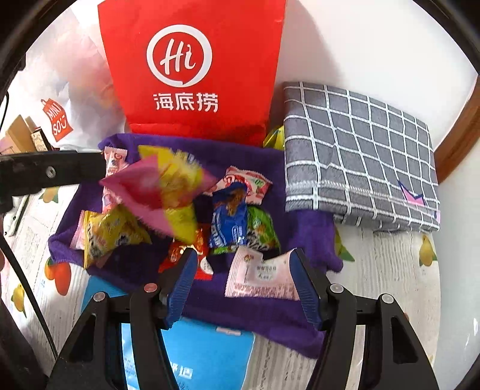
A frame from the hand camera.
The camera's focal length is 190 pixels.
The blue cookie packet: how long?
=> 2.4 inches, roughly.
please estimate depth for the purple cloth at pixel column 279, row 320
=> Close to 5.8 inches.
